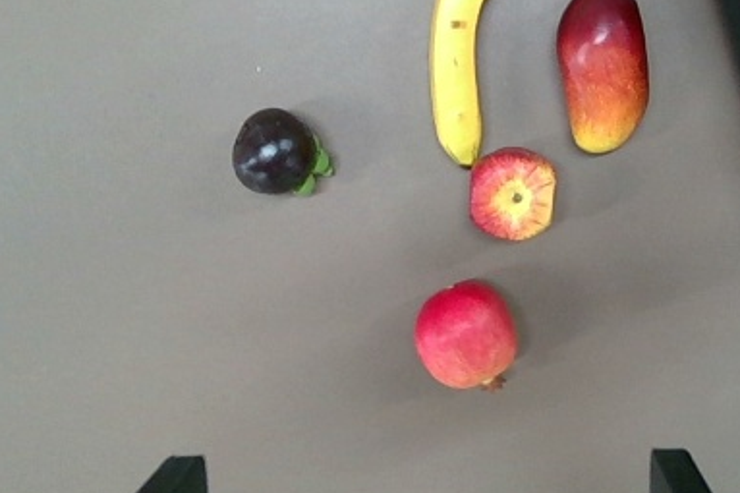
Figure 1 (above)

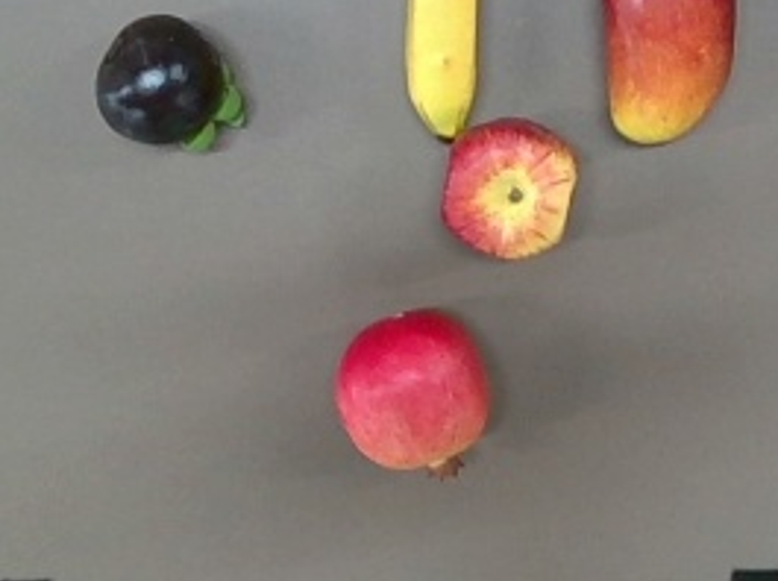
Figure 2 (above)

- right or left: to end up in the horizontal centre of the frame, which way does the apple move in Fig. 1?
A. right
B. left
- B.
